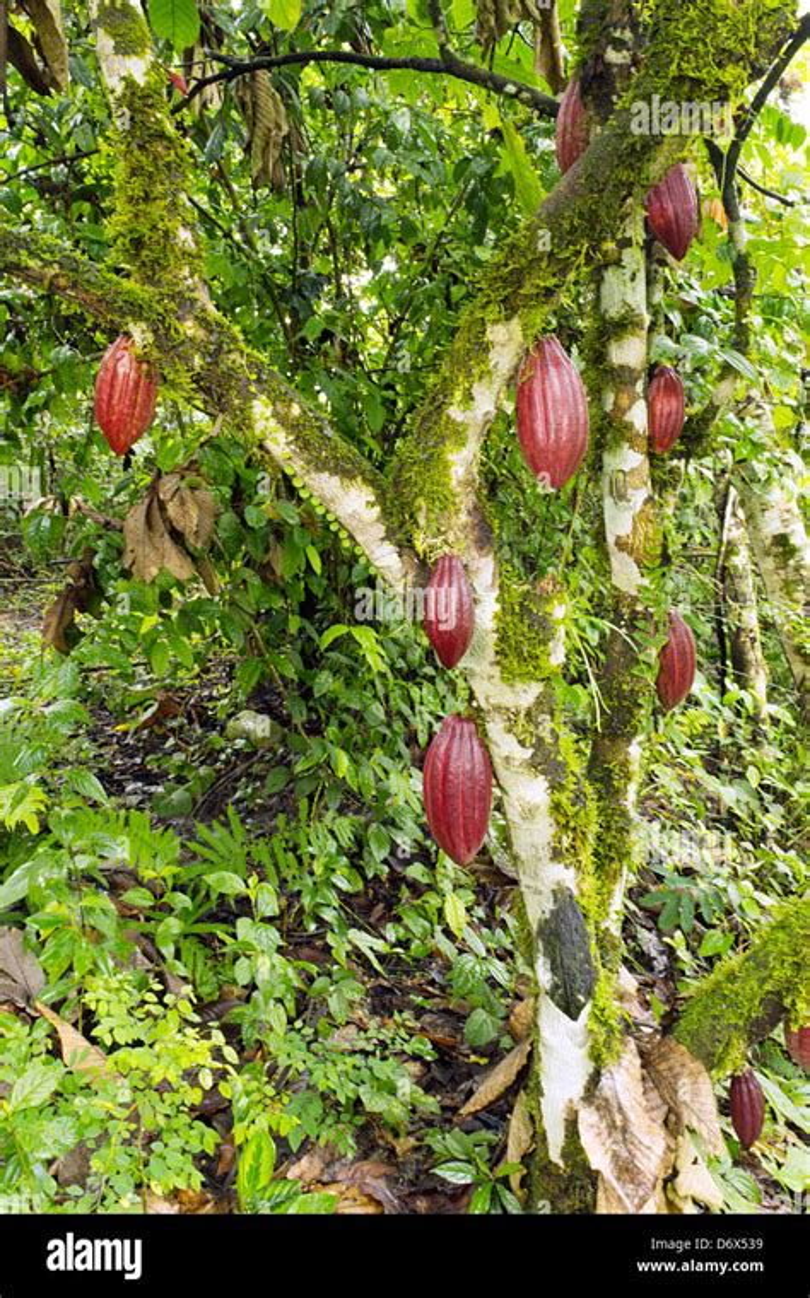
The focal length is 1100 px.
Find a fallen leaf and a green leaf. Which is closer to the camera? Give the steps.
Fallen leaf: pixel (624, 1133), depth ≈ 146.4 cm
Green leaf: pixel (522, 169), depth ≈ 180.8 cm
Compare the depths: 146.4 < 180.8
Answer: fallen leaf
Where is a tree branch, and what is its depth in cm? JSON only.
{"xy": [378, 64], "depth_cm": 159.8}
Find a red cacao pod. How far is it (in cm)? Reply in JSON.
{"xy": [457, 789], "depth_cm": 141.8}
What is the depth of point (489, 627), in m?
1.391
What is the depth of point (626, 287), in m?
1.577
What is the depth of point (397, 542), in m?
1.375
